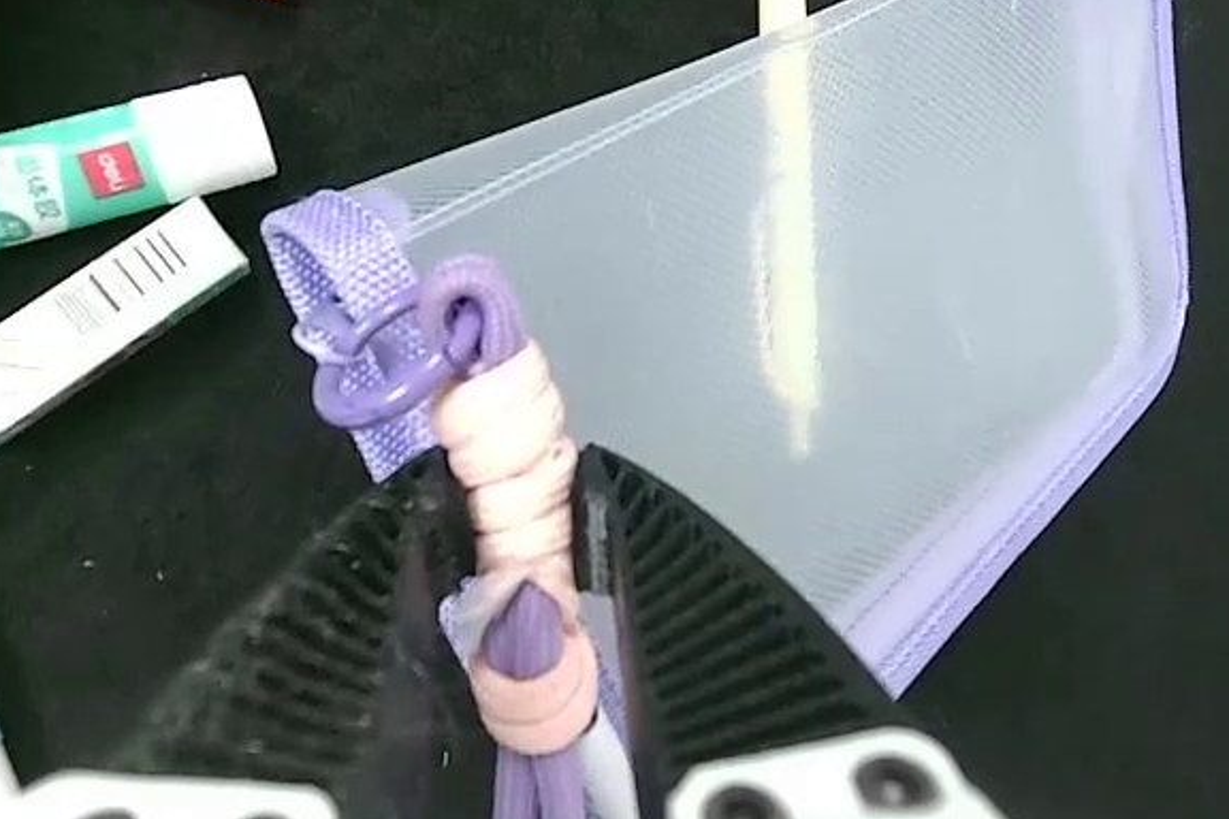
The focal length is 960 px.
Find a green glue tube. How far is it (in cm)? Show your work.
Location: (35, 182)
Edge pixels: (71, 118), (99, 221)
Apparent size = sqrt((99 - 71)**2 + (221 - 118)**2) = 107 px
Actual size ~ 1.9 cm
Depth = focal length * actual size / apparent size = 960 * 1.9 / 107 = 17.0 cm
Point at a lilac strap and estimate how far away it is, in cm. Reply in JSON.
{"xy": [338, 257], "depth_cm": 12.6}
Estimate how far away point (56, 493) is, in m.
0.185
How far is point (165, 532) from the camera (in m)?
0.190
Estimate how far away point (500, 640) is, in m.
0.117
